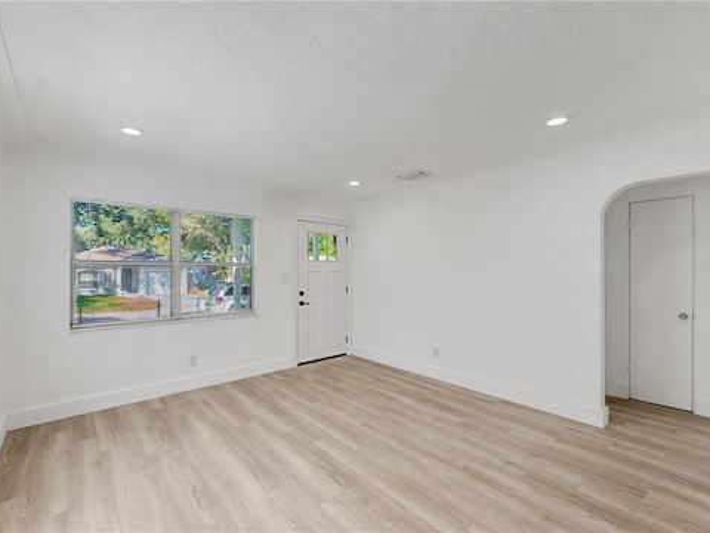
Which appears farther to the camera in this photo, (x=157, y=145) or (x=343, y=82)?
(x=157, y=145)

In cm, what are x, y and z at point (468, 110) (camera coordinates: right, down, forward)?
(77, -107, 248)

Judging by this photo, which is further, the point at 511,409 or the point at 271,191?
the point at 271,191

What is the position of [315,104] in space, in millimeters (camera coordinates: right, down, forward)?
(-263, -1062, 2342)

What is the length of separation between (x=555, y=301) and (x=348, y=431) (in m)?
2.26

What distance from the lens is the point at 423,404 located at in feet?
11.8

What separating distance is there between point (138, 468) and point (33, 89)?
250cm

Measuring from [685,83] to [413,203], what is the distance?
285 cm

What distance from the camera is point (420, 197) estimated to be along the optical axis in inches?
184

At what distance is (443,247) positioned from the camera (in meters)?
4.42

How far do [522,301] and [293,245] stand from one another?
290 centimetres

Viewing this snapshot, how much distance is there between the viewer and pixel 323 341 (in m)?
5.30

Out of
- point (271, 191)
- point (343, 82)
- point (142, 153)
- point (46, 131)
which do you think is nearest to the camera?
point (343, 82)

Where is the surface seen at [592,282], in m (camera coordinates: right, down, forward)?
(2.08, 0.13, 3.22)

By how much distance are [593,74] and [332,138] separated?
1.78 m

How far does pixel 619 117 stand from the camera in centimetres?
265

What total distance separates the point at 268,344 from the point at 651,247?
14.3 feet

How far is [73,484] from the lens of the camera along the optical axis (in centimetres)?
221

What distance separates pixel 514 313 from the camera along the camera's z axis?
376cm

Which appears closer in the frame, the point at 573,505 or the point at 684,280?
the point at 573,505

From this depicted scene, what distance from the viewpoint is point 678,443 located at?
9.29 feet

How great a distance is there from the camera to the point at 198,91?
84.1 inches

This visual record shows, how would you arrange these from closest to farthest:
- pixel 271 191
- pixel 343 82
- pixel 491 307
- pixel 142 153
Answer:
pixel 343 82
pixel 142 153
pixel 491 307
pixel 271 191
